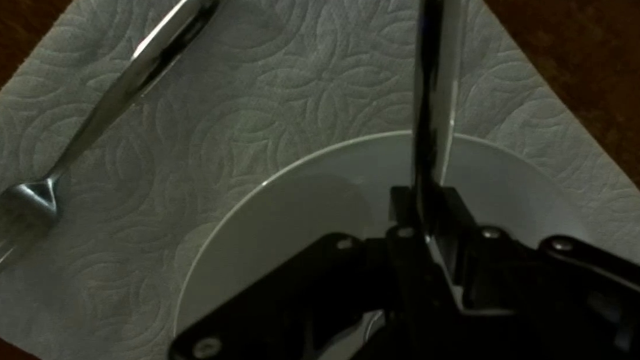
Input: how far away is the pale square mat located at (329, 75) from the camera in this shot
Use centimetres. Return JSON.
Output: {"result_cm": 19.7}
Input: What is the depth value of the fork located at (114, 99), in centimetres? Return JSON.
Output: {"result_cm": 19.2}
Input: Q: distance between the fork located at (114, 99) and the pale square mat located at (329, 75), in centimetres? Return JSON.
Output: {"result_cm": 9.5}
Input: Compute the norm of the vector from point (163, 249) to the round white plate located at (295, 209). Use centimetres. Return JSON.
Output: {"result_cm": 7.3}
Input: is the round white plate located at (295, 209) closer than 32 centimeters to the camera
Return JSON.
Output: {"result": true}
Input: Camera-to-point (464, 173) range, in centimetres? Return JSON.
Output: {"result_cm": 19.5}
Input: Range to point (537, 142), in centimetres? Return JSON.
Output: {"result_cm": 21.4}
